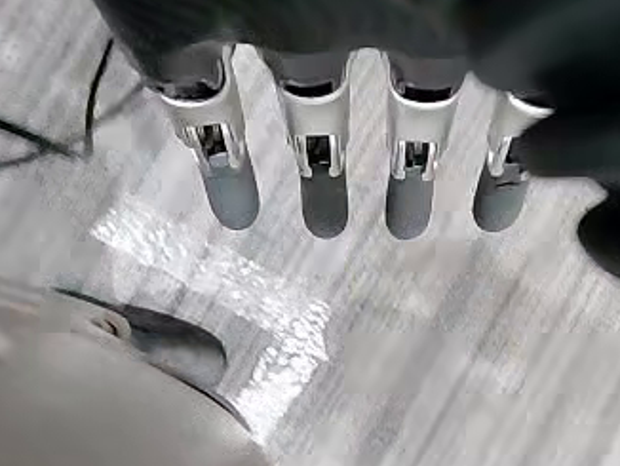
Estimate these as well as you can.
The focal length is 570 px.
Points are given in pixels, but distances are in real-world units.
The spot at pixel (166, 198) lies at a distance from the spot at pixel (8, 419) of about 484 millimeters.
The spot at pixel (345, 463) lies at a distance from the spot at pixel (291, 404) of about 88 millimeters.
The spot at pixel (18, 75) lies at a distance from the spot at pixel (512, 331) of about 547 millimeters.
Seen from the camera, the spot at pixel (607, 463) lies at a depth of 637 millimeters.
